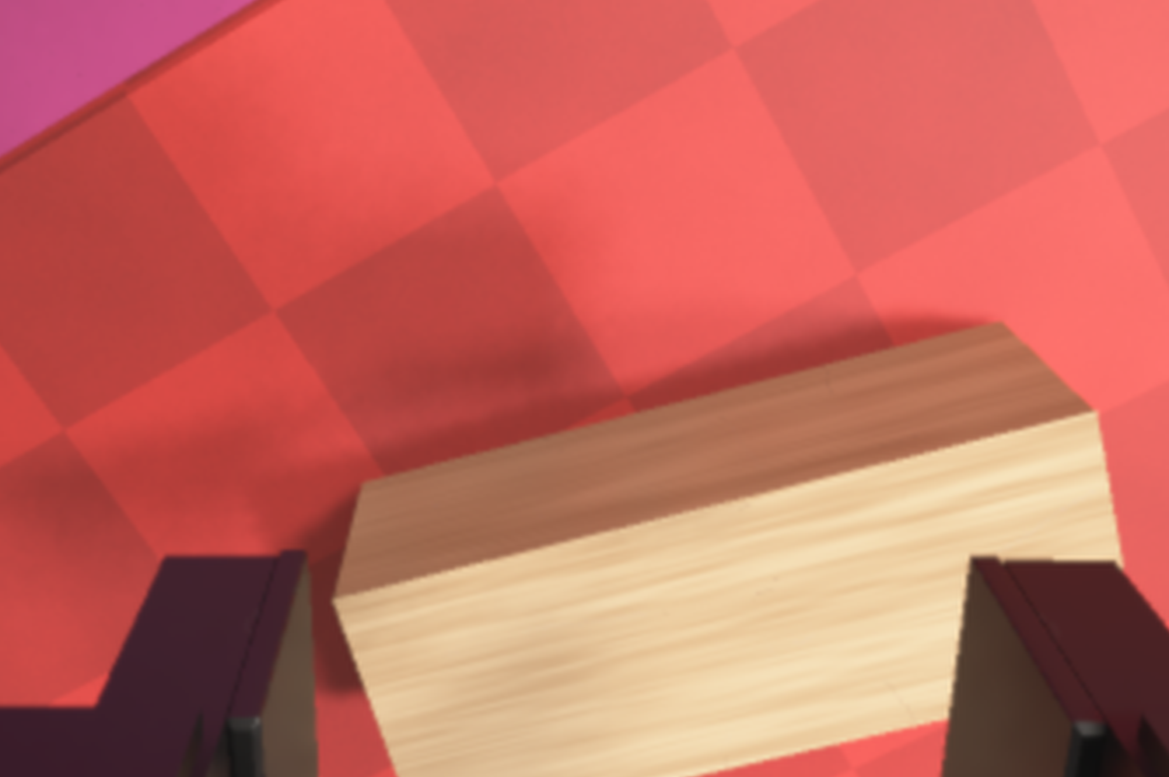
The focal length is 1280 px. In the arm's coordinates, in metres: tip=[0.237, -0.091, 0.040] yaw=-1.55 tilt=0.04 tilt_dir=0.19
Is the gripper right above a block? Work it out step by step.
Block: at (708, 575)
Spot straight below the gripper: (587, 331)
Error right in the image: about 0.014 m
Error up in the image: about -0.019 m
Image right, in the arm's axes = (cos(yaw), sin(yaw)) = (cos(-1.55), sin(-1.55)) = (0.021, -1.000)
Image up, in the arm's axes = (-sin(yaw), cos(yaw)) = (1.000, 0.021)
Move = error right * image right + error up * image up = 0.014 * (0.021, -1.000) + (-0.019) * (1.000, 0.021) = (-0.019, -0.014) m
Goal = tip + move = (0.237, -0.091) + (-0.019, -0.014) = (0.218, -0.105) m
Length of the move = sqrt((-0.019)^2 + (-0.014)^2) = 0.024 m
Lined up (within 0.02 m)? 0.024 >= 0.02, so no
